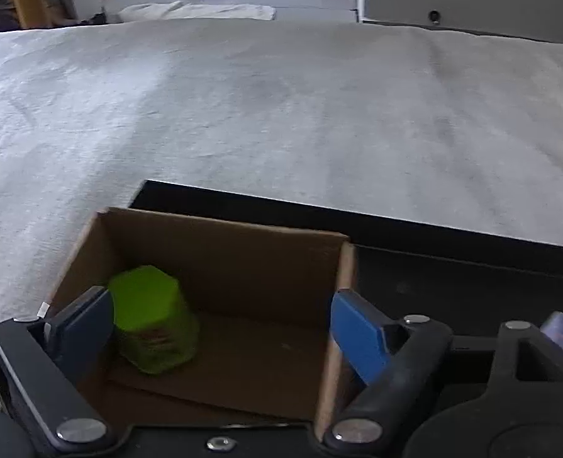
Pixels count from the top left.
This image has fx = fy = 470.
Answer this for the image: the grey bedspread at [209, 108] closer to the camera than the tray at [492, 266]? No.
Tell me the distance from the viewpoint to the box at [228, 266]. Roughly 28.2 cm.
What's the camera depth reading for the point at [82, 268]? Roughly 24.8 cm.
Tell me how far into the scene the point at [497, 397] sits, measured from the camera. Roughly 6.6 cm.
